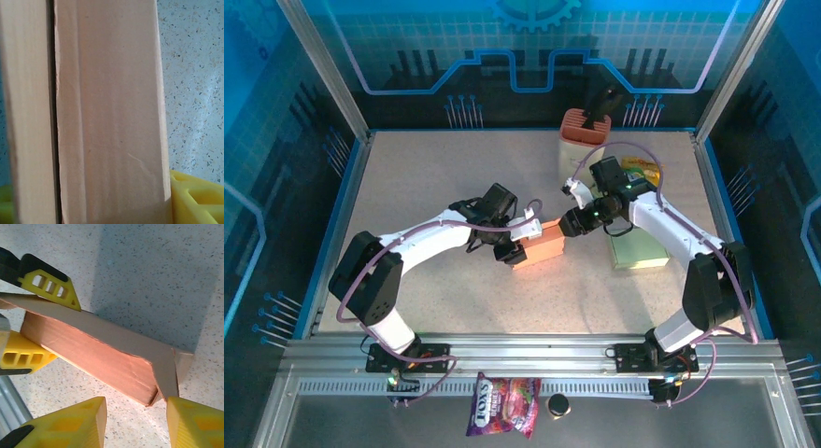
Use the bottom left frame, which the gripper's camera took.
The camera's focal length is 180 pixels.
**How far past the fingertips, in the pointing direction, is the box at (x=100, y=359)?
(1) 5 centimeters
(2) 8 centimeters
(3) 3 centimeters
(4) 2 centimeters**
(1)

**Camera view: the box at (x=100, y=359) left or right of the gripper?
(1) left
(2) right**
(1)

